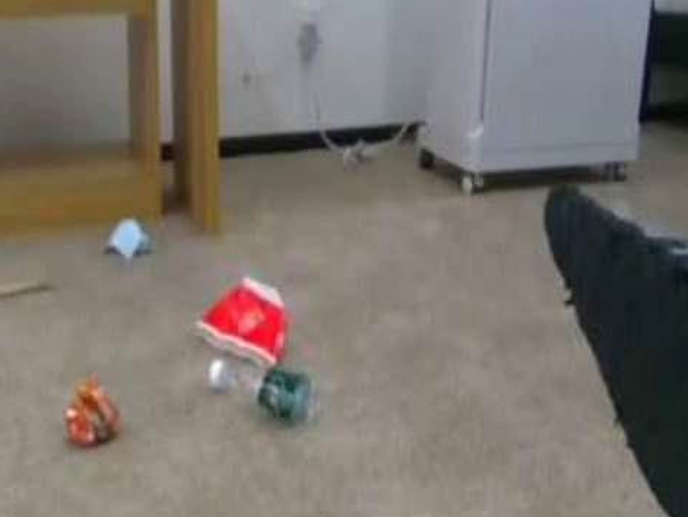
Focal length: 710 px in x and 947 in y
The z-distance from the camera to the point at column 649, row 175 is 230 cm.
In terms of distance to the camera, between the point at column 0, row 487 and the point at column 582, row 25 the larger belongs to the point at column 582, row 25.
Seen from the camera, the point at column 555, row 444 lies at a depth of 106 cm.
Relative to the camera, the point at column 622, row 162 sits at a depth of 222 cm.
